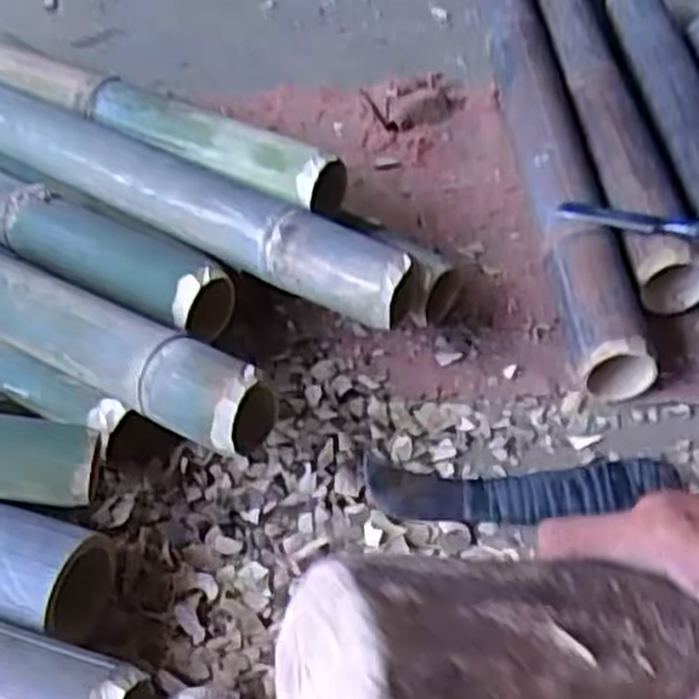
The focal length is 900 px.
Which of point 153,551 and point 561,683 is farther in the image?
point 153,551

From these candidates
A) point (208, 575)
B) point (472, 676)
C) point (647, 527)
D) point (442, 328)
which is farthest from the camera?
point (442, 328)

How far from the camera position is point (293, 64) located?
3.832 ft

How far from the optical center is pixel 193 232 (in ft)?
2.307

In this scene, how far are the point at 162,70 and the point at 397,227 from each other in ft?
1.602

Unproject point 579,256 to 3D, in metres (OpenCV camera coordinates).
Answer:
(0.173, -0.069, 0.705)

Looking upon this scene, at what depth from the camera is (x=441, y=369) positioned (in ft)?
2.332

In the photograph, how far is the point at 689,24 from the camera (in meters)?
0.962

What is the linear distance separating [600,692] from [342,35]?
986 mm

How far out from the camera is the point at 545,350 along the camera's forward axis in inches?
28.21

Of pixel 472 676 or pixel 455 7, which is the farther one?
pixel 455 7

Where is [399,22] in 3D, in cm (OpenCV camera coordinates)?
(5.9, -39.6, 115.4)

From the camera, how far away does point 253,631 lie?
1.805 feet

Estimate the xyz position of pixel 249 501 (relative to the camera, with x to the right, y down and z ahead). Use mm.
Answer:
(-69, 106, 616)

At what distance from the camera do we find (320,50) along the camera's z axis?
1.157 meters

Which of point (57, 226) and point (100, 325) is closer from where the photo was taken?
point (100, 325)

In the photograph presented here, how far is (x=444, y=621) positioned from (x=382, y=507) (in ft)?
1.068

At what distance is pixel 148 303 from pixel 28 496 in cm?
19.4

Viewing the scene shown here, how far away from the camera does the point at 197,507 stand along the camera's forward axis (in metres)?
0.623

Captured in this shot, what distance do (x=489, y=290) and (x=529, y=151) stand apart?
15.4 centimetres

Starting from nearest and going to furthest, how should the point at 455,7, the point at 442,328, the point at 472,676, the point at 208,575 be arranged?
the point at 472,676
the point at 208,575
the point at 442,328
the point at 455,7

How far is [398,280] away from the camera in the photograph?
631 millimetres

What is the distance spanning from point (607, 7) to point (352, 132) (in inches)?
12.32
